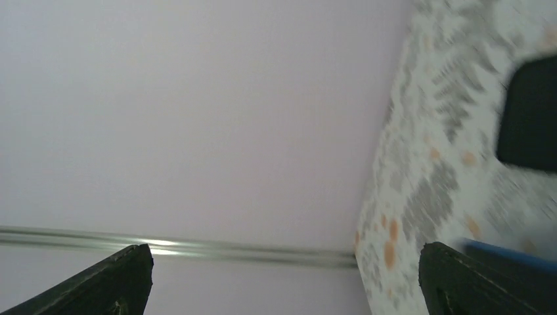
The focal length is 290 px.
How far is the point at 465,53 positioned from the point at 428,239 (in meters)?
0.205

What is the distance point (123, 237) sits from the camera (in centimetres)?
60.5

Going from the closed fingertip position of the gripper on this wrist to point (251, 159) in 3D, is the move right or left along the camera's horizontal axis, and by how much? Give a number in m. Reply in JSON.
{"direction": "left", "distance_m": 0.054}

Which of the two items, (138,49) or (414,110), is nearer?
(414,110)

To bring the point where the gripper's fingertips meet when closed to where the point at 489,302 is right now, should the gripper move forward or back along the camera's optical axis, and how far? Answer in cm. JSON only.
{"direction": "back", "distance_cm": 3.3}

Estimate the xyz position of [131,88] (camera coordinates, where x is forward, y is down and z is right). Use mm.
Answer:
(465, -113, -244)

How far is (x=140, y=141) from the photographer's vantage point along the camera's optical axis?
1.667ft

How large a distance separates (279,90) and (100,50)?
0.935 feet

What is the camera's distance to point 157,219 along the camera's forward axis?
58.8cm

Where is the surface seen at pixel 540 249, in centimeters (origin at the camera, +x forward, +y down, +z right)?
(18.9, 6.2, 17.6)

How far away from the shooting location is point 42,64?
0.447 metres

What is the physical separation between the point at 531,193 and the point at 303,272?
0.472 metres

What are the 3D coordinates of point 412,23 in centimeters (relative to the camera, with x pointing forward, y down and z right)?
(41.4, -19.5, 19.5)

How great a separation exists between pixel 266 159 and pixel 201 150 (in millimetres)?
119

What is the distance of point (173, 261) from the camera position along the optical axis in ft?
1.932

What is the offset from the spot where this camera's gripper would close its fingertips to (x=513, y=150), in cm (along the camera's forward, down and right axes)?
(10.6, -3.9, 16.6)

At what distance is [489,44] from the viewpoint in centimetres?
25.3

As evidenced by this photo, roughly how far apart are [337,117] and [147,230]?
456 mm

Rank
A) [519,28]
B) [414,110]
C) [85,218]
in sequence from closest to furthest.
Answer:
[519,28], [414,110], [85,218]

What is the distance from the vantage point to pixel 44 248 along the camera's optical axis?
1.918ft

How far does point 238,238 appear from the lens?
0.613 m

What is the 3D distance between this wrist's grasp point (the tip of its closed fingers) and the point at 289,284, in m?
0.521

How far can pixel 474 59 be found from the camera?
27.1 cm

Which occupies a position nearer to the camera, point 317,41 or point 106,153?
point 317,41

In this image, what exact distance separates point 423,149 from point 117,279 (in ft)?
1.175

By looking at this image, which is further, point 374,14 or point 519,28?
point 374,14

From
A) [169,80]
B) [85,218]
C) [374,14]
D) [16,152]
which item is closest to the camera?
[374,14]
